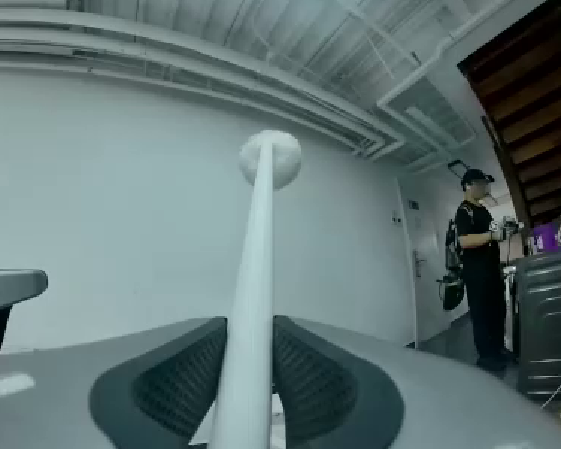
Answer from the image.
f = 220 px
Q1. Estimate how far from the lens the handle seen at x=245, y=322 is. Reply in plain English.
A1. The handle seen at x=245, y=322 sits about 0.11 meters away.

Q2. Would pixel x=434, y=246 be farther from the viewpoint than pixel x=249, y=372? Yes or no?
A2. Yes.

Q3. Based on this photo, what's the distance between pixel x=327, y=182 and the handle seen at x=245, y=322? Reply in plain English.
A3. I'd say 2.14 meters.

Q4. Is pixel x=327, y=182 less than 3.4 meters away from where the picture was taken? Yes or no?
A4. Yes.

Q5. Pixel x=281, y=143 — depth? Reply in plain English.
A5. 0.30 meters, roughly.

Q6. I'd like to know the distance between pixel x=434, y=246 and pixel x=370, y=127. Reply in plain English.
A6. Around 2.15 meters, point to point.

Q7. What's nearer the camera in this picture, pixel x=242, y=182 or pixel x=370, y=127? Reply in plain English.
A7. Pixel x=242, y=182 sits closer.

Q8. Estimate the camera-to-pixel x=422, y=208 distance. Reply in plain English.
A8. 3.21 meters.

